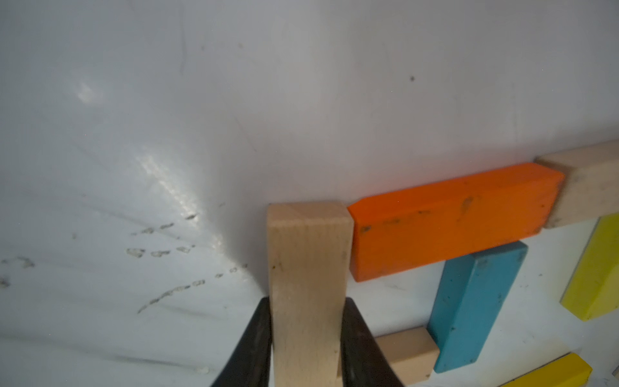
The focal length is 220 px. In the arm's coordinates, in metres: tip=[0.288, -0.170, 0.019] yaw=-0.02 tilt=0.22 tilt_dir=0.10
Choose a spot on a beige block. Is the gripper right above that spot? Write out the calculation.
Beige block: pixel (306, 267)
Going straight down, the gripper lands at: (306, 311)
Offset right in the picture ≈ -0.002 m
Offset up in the picture ≈ 0.031 m
Picture right, in the arm's axes = (cos(yaw), sin(yaw)) = (cos(-0.02), sin(-0.02)) = (1.000, -0.020)
Picture up, in the arm's axes = (-sin(yaw), cos(yaw)) = (0.020, 1.000)
Move = offset right × picture right + offset up × picture up = -0.002 × (1.000, -0.020) + 0.031 × (0.020, 1.000) = (-0.001, 0.031) m
Goal = tip + move = (0.288, -0.170) + (-0.001, 0.031) = (0.287, -0.139) m
Length of the move = √((-0.001)² + 0.031²) = 0.031 m
Lined up (within 0.02 m)? 0.031 ≥ 0.02, so no
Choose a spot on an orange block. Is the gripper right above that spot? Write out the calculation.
Orange block: pixel (452, 217)
Going straight down, the gripper lands at: (306, 311)
Offset right in the picture ≈ 0.054 m
Offset up in the picture ≈ 0.042 m
Picture right, in the arm's axes = (cos(yaw), sin(yaw)) = (cos(-0.02), sin(-0.02)) = (1.000, -0.020)
Picture up, in the arm's axes = (-sin(yaw), cos(yaw)) = (0.020, 1.000)
Move = offset right × picture right + offset up × picture up = 0.054 × (1.000, -0.020) + 0.042 × (0.020, 1.000) = (0.055, 0.041) m
Goal = tip + move = (0.288, -0.170) + (0.055, 0.041) = (0.343, -0.129) m
Length of the move = √(0.055² + 0.041²) = 0.069 m
Lined up (within 0.02 m)? 0.069 ≥ 0.02, so no
